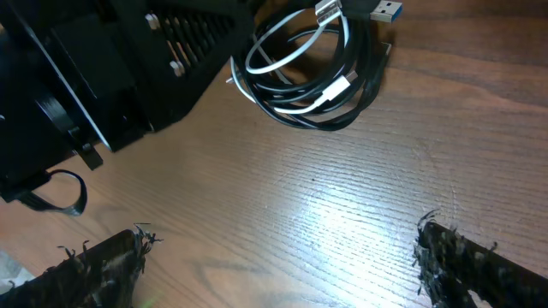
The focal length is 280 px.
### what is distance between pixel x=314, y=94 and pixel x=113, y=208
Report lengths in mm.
roughly 351 mm

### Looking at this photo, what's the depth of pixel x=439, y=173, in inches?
roughly 7.4 in

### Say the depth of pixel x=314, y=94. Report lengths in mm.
roughly 179 mm

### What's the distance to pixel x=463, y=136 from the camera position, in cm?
roughly 17.7 cm

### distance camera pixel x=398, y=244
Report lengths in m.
roughly 0.210 m

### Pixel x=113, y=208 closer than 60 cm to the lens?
yes

